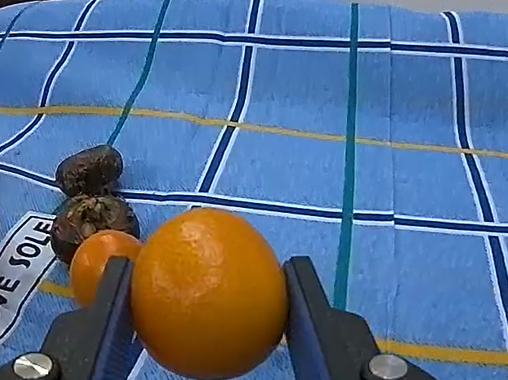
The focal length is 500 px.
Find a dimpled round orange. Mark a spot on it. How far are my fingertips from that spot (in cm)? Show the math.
Where the fingertips would meet: at (210, 280), depth ≈ 12.9 cm
Dimpled round orange: at (210, 307), depth ≈ 9.7 cm
Forward = object depth - fingertip depth = 9.7 - 12.9 = -3.2 cm
Right of the fingertips ≈ 0.0 cm
Down from the fingertips ≈ -0.3 cm
Total distance = sqrt(forward^2 + right^2 + down^2) = sqrt((-3.2)^2 + 0.0^2 + (-0.3)^2) = 3.2 cm
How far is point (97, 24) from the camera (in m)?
0.416
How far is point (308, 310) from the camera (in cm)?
9.4
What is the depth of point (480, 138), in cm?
29.3
